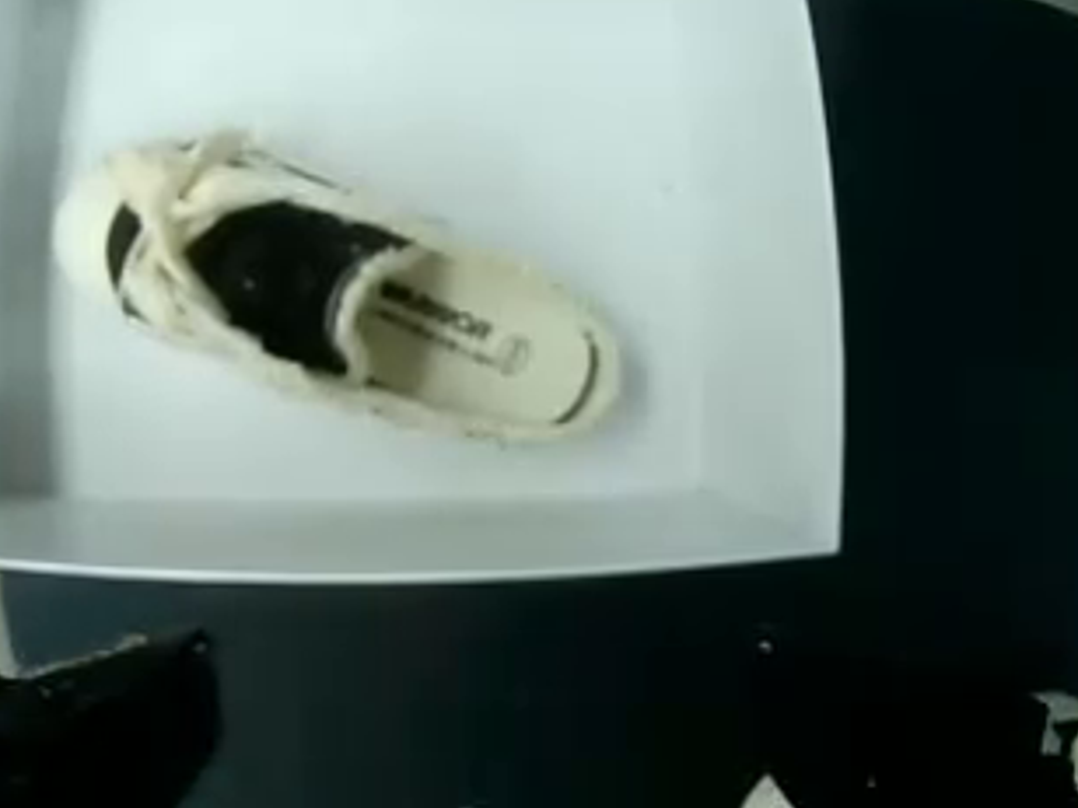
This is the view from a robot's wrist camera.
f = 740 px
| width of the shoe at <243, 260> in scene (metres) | 0.076 |
